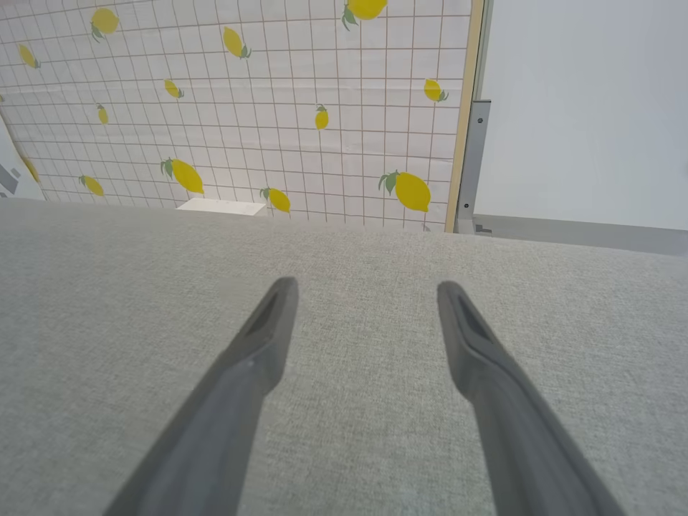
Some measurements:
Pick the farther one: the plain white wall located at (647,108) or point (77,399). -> plain white wall located at (647,108)
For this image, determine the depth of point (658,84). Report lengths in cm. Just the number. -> 71.6
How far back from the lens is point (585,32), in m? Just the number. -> 0.707
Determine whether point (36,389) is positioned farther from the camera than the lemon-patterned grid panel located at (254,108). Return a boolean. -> False
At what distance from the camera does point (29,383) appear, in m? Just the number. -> 0.177
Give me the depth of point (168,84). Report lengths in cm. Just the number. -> 81.9
